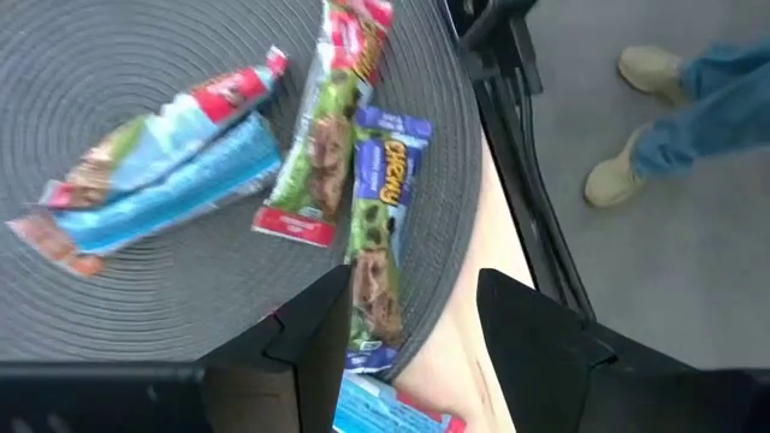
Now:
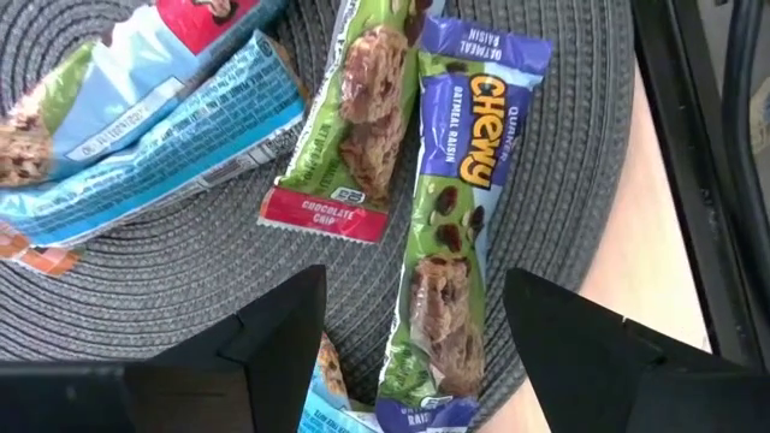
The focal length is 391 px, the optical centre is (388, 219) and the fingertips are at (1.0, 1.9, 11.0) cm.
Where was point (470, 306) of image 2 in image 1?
[389, 279]
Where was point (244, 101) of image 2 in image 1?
[245, 153]
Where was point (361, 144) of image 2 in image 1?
[319, 180]
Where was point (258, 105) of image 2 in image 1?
[253, 155]
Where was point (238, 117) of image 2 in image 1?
[241, 162]
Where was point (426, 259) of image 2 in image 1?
[360, 249]
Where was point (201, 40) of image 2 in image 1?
[219, 116]
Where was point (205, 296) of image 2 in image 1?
[203, 289]
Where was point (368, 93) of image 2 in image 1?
[325, 149]
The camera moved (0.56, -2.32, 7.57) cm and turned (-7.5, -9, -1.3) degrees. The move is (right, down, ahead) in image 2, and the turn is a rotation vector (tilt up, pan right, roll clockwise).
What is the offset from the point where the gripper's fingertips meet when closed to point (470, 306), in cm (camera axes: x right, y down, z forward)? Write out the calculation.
In image 1: (389, 279)
Lens distortion: small
Without the rotation = (389, 279) rotated by (7.5, 9, 1.3) degrees = (450, 228)
Disparity in y = 228 - 306 = -78 px
Pixels from centre = 228 - 219 = 9 px
Depth = (focal length · move down - pixels from centre · move ahead) / disparity = (391 · (-2.32) - 9 · 7.57) / (-78) = (-907.12 - 68.13) / (-78) = -975.25 / (-78) = 12.5 cm
Right of the camera = (x - centre x) · depth / focal length = (470 - 388) · 12.5 / 391 = 2.6 cm
Down from the camera = (y - centre y) · depth / focal length = (306 - 219) · 12.5 / 391 = 2.8 cm
From the fingertips = (right, down, depth) - fingertips = (2.6, 2.8, 12.5) - (1.0, 1.9, 11.0) = (1.6, 0.9, 1.5) cm
Between the fingers? maybe
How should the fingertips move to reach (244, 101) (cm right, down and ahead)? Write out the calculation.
In image 1: (245, 153)
Lens distortion: small
Without the rotation = (245, 153) rotated by (7.5, 9, 1.3) degrees = (310, 100)
Disparity in x = 310 - 244 = 66 px
Pixels from centre = 310 - 388 = -78 px
Depth = (focal length · move right - pixels from centre · move ahead) / disparity = (391 · 0.56 - (-78) · 7.57) / 66 = (218.96 - (-590.46)) / 66 = 809.42 / 66 = 12.3 cm
Right of the camera = (x - centre x) · depth / focal length = (244 - 388) · 12.3 / 391 = -4.5 cm
Down from the camera = (y - centre y) · depth / focal length = (101 - 219) · 12.3 / 391 = -3.7 cm
From the fingertips = (right, down, depth) - fingertips = (-4.5, -3.7, 12.3) - (1.0, 1.9, 11.0) = (-5.5, -5.6, 1.3) cm
Between the fingers? no
